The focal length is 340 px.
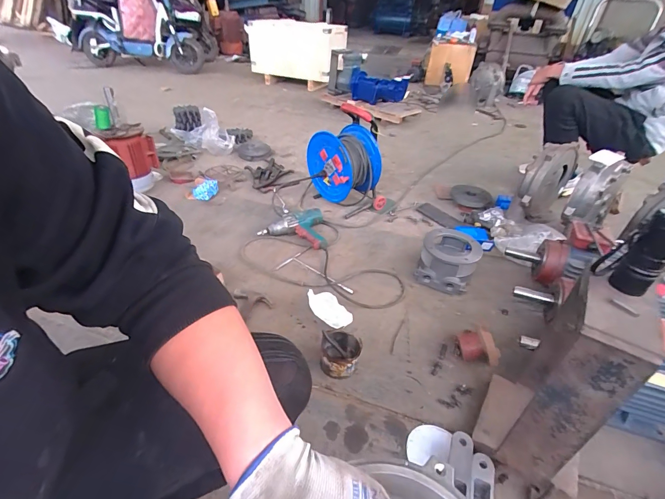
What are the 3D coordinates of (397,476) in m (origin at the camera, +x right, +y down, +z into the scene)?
(0.060, 0.210, 0.319)

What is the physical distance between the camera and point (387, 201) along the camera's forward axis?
1.62 metres

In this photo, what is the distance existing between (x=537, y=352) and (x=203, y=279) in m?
0.83

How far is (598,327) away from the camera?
51.5cm

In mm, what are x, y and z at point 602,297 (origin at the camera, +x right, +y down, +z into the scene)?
(450, 79, 573)

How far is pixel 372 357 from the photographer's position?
0.95 metres

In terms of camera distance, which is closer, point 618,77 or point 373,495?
point 373,495

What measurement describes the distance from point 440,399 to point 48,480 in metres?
0.80

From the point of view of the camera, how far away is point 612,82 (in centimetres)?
153.1

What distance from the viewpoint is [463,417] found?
82.7 cm

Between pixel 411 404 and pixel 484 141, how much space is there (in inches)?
88.85

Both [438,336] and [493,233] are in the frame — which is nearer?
[438,336]

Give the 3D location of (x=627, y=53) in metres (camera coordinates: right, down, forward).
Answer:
(1.369, -0.909, 1.595)

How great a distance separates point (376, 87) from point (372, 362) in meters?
2.21

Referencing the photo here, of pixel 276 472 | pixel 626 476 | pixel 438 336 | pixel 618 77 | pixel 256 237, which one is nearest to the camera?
pixel 276 472

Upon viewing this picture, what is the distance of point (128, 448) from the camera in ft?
1.30

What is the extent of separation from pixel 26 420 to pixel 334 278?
3.178ft

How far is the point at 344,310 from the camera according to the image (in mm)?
1050

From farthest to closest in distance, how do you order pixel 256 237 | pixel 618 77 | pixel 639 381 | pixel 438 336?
pixel 618 77 → pixel 256 237 → pixel 438 336 → pixel 639 381

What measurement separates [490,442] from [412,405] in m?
0.18

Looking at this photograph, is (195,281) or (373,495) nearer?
(373,495)

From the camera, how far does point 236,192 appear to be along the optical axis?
1618mm

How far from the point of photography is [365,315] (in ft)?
3.53
